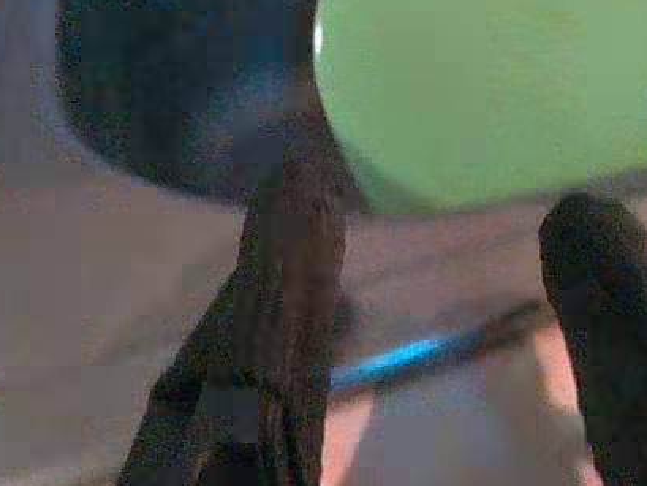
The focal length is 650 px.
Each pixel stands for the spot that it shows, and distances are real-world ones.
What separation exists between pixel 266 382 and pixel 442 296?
0.070 m

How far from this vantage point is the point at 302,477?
6.8 cm

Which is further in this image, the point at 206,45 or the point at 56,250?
the point at 206,45

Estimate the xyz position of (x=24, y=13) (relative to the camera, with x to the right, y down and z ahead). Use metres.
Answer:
(-0.122, -0.094, 0.269)

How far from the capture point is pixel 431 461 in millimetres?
113

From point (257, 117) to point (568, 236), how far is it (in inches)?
15.00

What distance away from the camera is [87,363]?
13.3 centimetres

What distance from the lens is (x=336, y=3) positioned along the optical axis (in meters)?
0.326

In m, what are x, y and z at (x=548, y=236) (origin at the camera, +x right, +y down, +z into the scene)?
(0.035, -0.001, 0.098)

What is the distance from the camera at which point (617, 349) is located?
74mm

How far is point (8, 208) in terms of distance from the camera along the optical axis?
0.569 ft

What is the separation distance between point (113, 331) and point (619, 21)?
0.581 ft

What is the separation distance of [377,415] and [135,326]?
2.14 inches

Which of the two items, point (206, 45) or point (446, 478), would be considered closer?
point (446, 478)

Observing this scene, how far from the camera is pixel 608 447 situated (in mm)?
74

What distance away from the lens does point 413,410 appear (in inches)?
4.69

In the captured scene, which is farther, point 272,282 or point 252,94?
point 252,94
